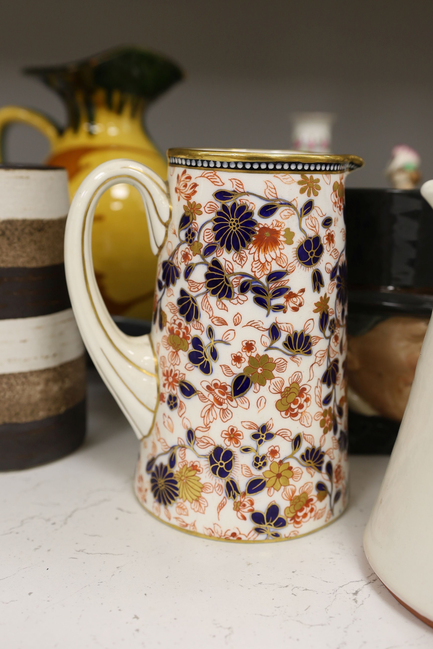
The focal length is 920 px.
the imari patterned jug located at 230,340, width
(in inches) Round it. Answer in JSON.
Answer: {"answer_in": 4}
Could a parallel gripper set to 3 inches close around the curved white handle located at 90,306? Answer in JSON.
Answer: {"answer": true}
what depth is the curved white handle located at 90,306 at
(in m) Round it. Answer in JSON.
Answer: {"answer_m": 0.42}
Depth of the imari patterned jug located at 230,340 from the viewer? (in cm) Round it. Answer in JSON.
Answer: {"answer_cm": 40}
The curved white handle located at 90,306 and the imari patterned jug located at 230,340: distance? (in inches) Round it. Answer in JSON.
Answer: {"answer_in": 3}
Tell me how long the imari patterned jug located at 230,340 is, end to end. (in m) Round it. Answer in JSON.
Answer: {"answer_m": 0.17}
